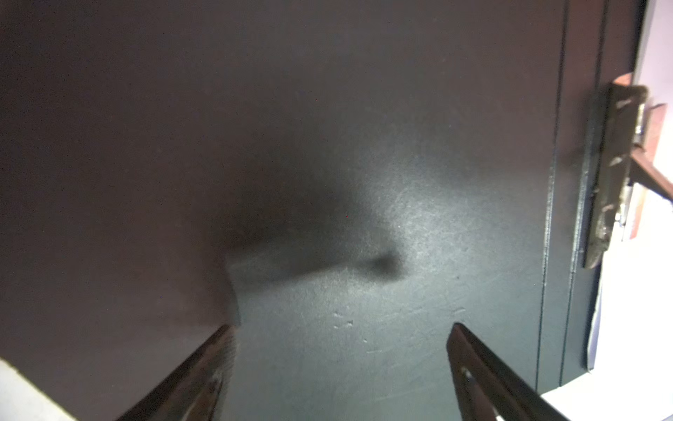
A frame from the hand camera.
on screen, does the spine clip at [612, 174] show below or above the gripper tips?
The spine clip at [612, 174] appears above the gripper tips in the 2D image.
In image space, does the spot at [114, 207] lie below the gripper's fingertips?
No.
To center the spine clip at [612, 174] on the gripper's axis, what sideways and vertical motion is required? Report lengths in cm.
It's 13.6 cm right and 4.9 cm up.
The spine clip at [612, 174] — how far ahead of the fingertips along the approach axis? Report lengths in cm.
About 4.7 cm along the axis.
